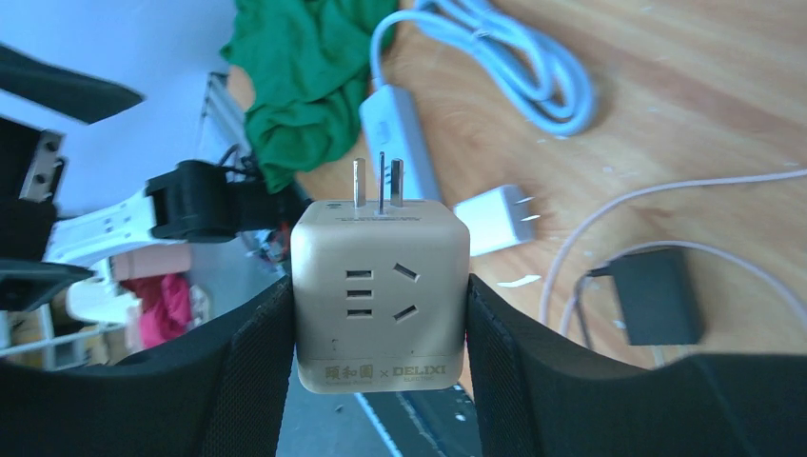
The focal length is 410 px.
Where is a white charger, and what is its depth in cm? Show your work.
Location: (379, 252)
Opposite edges: (292, 275), (468, 269)
Span in the image = √((468 - 292)² + (275 - 269)²) = 176 px
Physical span ≈ 5.3 cm
Depth = focal length × physical span / span in the image = 410 × 5.3 / 176 = 12.3 cm
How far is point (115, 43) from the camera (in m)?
0.577
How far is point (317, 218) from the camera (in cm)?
13.1
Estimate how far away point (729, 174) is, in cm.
20.9
